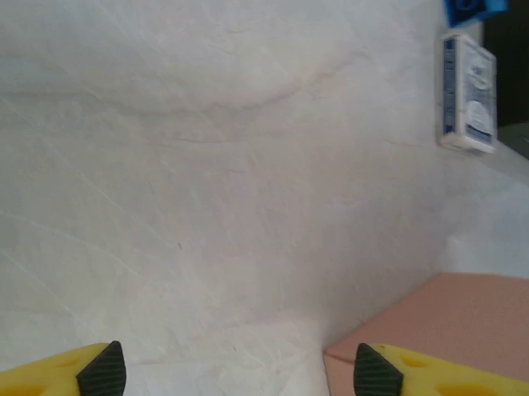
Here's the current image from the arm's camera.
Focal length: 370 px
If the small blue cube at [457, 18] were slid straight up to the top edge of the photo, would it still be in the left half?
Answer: no
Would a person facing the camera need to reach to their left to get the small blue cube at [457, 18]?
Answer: yes
